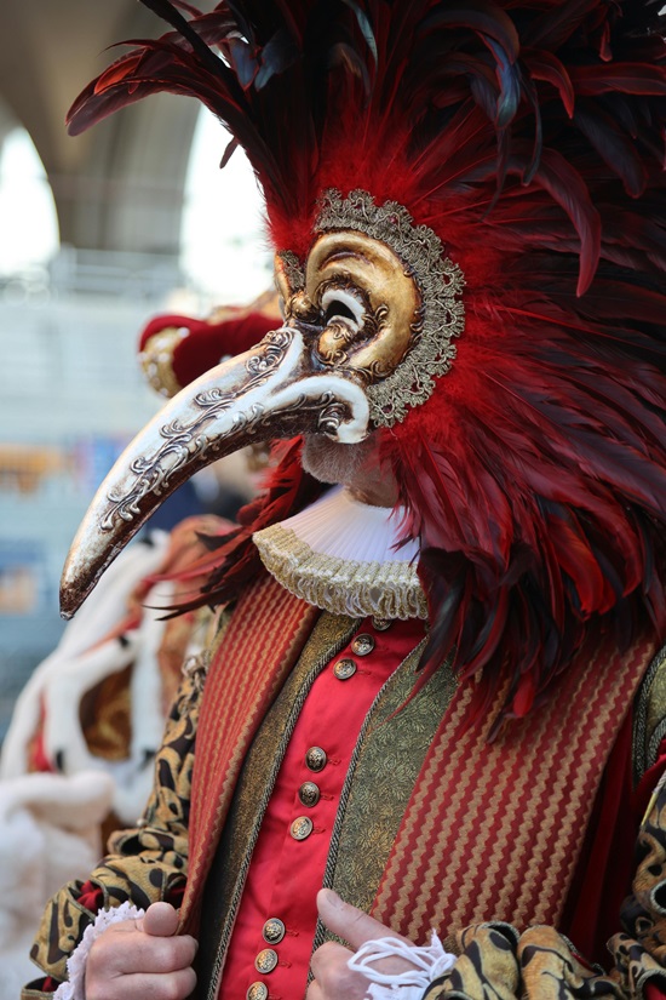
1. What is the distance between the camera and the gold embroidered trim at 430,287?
1.36 m
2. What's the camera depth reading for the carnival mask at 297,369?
1.37 m
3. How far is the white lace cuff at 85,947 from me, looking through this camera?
1.45 m
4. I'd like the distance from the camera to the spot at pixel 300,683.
1.46 m
